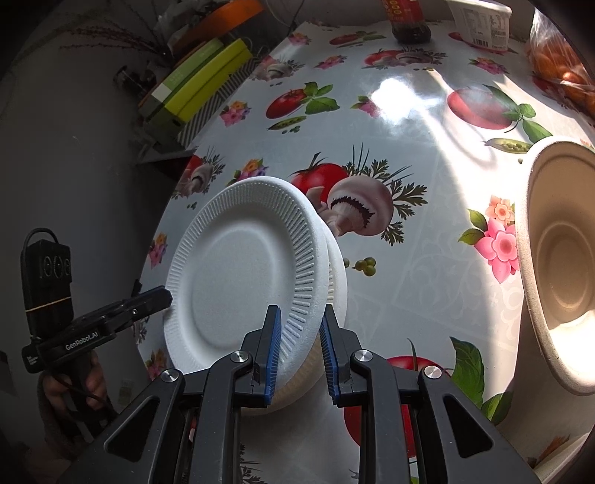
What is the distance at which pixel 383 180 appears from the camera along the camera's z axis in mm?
155

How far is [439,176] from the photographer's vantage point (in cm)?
13.3

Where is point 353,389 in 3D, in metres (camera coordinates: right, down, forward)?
(0.019, 0.046, 0.066)

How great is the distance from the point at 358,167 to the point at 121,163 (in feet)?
3.502

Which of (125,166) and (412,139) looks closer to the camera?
(412,139)

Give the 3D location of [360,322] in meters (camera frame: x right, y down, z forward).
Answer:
(0.038, 0.042, 0.129)

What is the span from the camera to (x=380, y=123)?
17.6 cm

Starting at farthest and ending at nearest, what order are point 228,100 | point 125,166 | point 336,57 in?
1. point 125,166
2. point 228,100
3. point 336,57

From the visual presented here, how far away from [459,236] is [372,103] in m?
0.164

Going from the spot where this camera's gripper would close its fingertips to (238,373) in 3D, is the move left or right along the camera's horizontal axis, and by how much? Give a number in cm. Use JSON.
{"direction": "left", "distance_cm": 2.2}

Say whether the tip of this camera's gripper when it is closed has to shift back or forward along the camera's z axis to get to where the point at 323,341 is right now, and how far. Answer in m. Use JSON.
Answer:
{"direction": "back", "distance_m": 0.032}

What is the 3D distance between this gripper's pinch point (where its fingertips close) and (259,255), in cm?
5.5

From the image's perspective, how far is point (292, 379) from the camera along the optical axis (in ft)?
0.364

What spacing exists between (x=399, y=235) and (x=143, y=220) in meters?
1.128

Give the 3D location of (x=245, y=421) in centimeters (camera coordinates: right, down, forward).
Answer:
(-3.9, 13.0, 13.8)

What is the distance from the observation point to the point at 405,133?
0.521ft

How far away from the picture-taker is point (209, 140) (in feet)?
1.045

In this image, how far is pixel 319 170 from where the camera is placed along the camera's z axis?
7.51 inches

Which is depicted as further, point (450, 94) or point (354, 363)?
point (450, 94)

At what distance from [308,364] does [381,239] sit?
0.293 ft

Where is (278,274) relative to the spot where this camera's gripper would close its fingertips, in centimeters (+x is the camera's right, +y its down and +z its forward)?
(-1.3, -2.2, 1.7)

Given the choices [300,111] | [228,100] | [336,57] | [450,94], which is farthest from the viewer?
[228,100]

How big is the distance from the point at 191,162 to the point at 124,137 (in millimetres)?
811

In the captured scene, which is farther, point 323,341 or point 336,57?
point 336,57

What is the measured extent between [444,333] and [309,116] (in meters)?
0.248

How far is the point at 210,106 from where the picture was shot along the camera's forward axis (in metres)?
0.413
